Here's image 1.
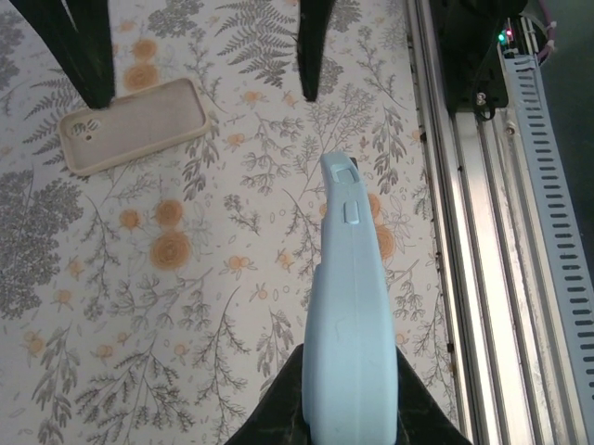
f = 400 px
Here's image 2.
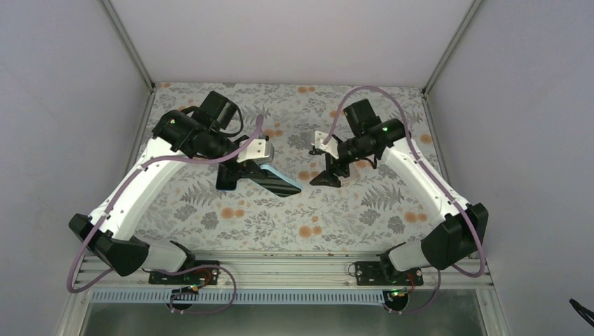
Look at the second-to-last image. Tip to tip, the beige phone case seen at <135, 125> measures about 0.152 meters.
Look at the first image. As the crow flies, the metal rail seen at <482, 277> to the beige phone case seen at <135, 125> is 0.402 meters.
